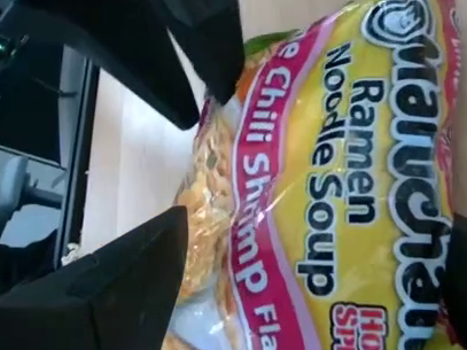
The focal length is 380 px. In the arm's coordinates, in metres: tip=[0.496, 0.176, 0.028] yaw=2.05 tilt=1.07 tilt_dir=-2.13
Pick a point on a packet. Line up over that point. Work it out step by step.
Packet: at (349, 181)
Spot straight below the gripper: (302, 221)
Error right in the picture ≈ 0.025 m
Error up in the picture ≈ 0.000 m
Picture right, in the arm's axes = (cos(yaw), sin(yaw)) = (cos(2.05), sin(2.05)) = (-0.461, 0.887)
Picture up, in the arm's axes = (-sin(yaw), cos(yaw)) = (-0.887, -0.461)
Move = error right · picture right + error up · picture up = 0.025 · (-0.461, 0.887) + 0.000 · (-0.887, -0.461) = (-0.012, 0.022) m
Goal = tip + move = (0.496, 0.176) + (-0.012, 0.022) = (0.484, 0.198) m
Length of the move = √((-0.012)² + 0.022²) = 0.025 m
Lined up before the move (within 0.02 m)? 0.025 ≥ 0.02, so no
